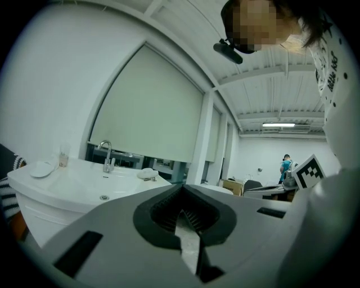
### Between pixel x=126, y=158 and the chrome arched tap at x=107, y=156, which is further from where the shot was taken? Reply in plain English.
In this photo, of the chrome arched tap at x=107, y=156 and pixel x=126, y=158, the more distant one is pixel x=126, y=158.

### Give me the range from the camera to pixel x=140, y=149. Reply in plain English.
The depth of pixel x=140, y=149 is 0.97 meters.

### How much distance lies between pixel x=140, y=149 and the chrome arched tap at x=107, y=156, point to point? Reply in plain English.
A string stretched from pixel x=140, y=149 to the chrome arched tap at x=107, y=156 would measure 0.43 meters.

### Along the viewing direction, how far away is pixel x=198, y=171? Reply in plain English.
The z-distance from the camera to pixel x=198, y=171 is 1.51 meters.

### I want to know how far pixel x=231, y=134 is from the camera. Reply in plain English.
The range from the camera to pixel x=231, y=134 is 2.95 meters.

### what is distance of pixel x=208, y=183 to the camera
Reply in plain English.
Looking through the camera, pixel x=208, y=183 is about 2.22 meters away.

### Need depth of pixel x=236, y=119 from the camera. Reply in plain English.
The camera is separated from pixel x=236, y=119 by 2.82 meters.

